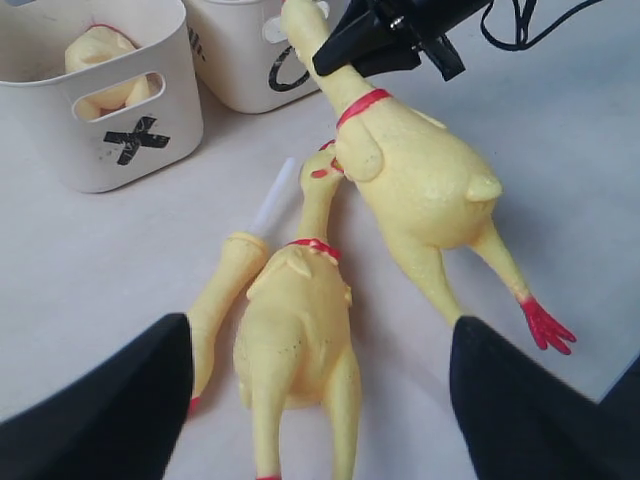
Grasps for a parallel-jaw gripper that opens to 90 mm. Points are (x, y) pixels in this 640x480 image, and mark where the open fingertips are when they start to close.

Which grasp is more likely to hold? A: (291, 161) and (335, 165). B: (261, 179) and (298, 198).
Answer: B

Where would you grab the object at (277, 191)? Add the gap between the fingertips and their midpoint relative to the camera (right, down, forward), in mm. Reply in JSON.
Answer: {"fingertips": [[260, 191], [290, 200]], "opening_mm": 33, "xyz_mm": [-44, -22, 497]}

